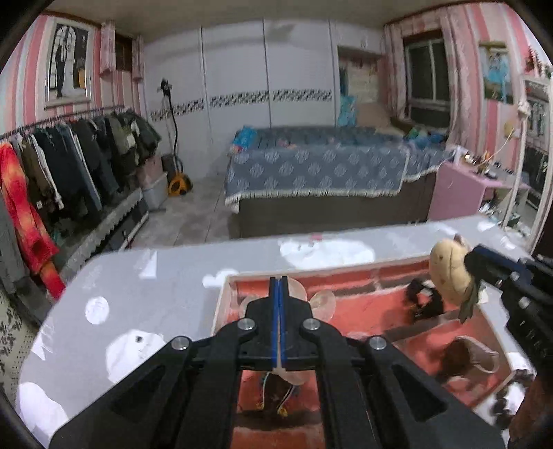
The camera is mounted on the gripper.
the spot at pixel (x=154, y=120) camera range (m): 2.62
distance the spot at pixel (x=388, y=136) to the spot at pixel (x=372, y=272) (m): 2.72
the spot at pixel (x=262, y=288) distance from viewpoint (m): 0.28
the spot at pixel (x=372, y=272) depth from viewpoint (m): 0.28
viewer distance to the spot at pixel (x=317, y=111) (m): 2.88
